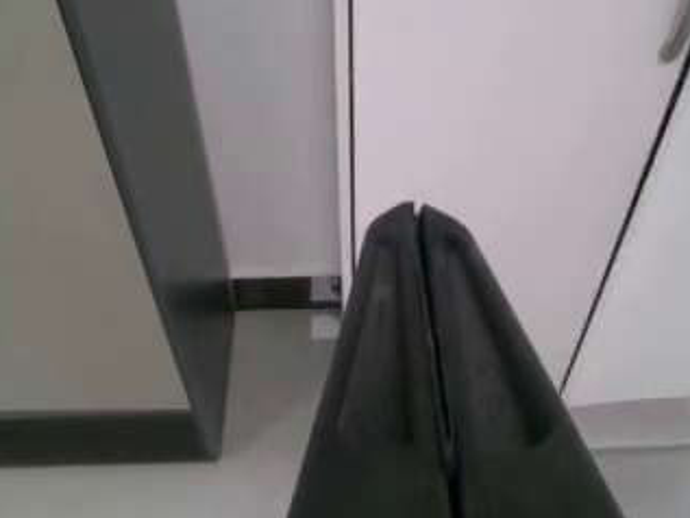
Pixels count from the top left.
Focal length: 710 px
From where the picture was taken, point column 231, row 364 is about 42.5 in away.
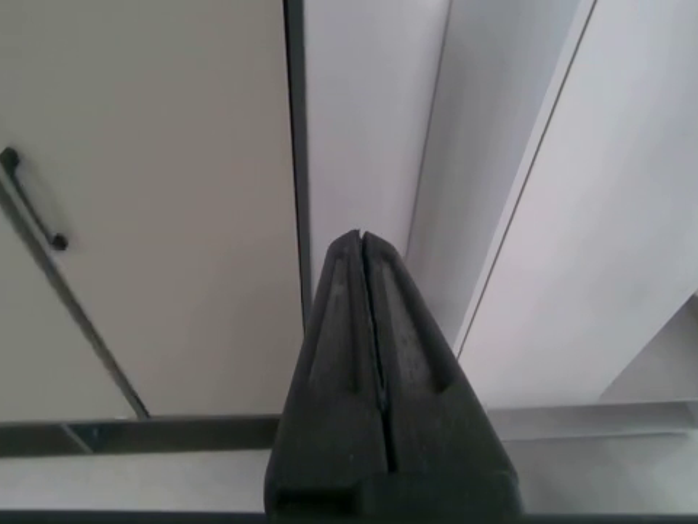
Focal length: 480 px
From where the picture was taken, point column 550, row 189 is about 15.7 in away.
